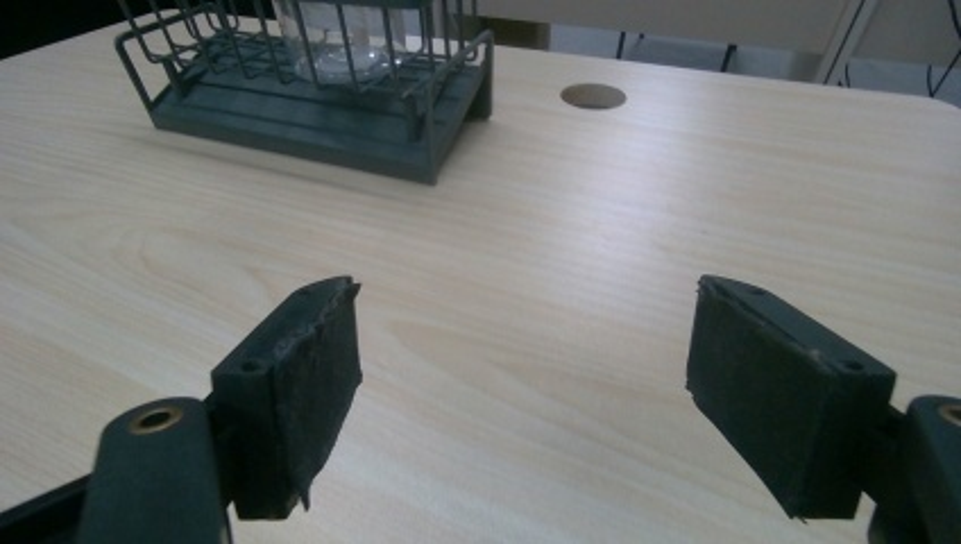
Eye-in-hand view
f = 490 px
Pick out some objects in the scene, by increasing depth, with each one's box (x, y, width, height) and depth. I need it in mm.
- clear glass cup: [272, 0, 136, 84], 281 mm
- dark green dish rack: [116, 0, 378, 184], 364 mm

